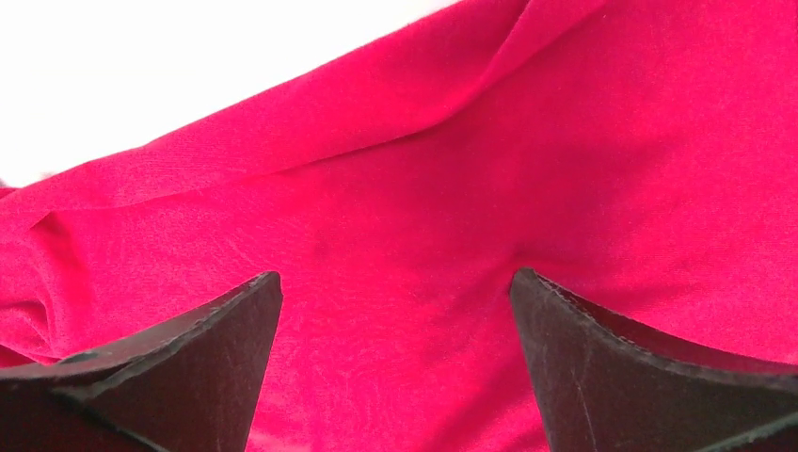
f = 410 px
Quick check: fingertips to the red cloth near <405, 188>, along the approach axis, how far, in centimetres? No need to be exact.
Estimated 3 cm.
